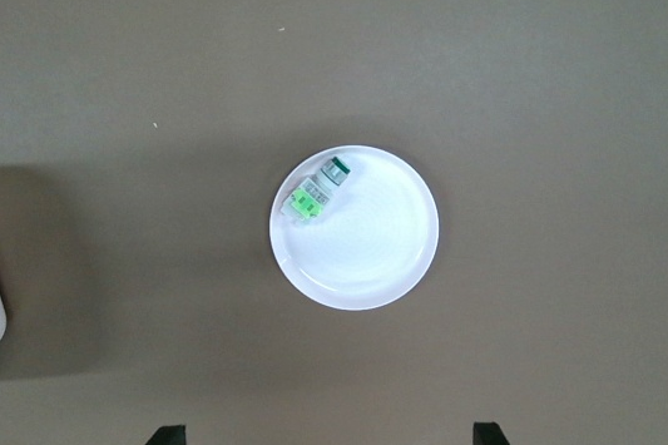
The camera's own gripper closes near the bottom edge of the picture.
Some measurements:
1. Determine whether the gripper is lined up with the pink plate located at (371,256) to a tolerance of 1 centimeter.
No
